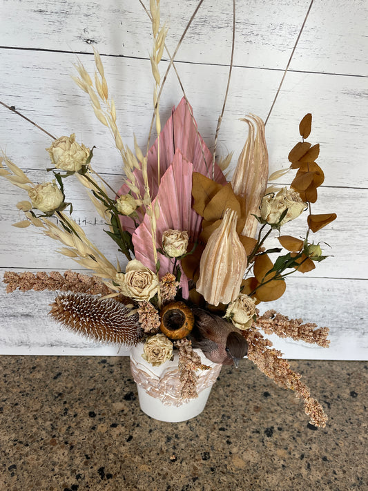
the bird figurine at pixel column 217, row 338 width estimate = 0.042 m
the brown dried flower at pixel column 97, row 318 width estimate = 0.042 m
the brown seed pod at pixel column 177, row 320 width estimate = 0.039 m
